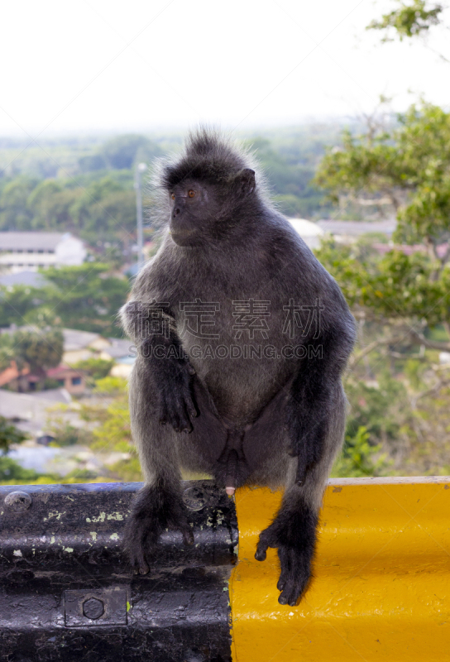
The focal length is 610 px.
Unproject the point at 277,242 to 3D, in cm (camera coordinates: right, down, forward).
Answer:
(22, -38, 261)

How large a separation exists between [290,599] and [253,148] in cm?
208

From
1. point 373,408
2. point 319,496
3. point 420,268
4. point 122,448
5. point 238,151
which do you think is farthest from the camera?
point 122,448

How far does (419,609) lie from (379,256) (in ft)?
24.3

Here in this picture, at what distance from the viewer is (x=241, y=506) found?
7.59ft

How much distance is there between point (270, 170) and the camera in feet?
10.3

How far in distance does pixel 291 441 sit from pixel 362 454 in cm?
668

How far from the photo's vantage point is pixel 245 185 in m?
2.63

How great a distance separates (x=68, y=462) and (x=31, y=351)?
3.83 m

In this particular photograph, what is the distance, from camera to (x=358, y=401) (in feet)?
40.1

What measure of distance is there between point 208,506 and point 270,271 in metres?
0.99

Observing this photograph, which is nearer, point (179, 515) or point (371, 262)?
point (179, 515)

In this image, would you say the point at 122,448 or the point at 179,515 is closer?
the point at 179,515

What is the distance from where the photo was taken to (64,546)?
1902 mm

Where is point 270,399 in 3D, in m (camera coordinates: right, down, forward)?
(0.19, 0.29, 2.58)

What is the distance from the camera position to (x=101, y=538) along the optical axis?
6.47ft

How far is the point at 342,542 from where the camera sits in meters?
2.11

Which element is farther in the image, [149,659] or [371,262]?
[371,262]

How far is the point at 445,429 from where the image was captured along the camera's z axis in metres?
9.88

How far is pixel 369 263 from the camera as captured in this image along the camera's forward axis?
324 inches

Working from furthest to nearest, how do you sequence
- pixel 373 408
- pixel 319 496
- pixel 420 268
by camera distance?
pixel 373 408 > pixel 420 268 > pixel 319 496

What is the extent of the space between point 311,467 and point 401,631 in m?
0.61

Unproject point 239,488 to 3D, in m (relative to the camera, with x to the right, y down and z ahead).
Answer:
(0.06, 0.65, 2.51)
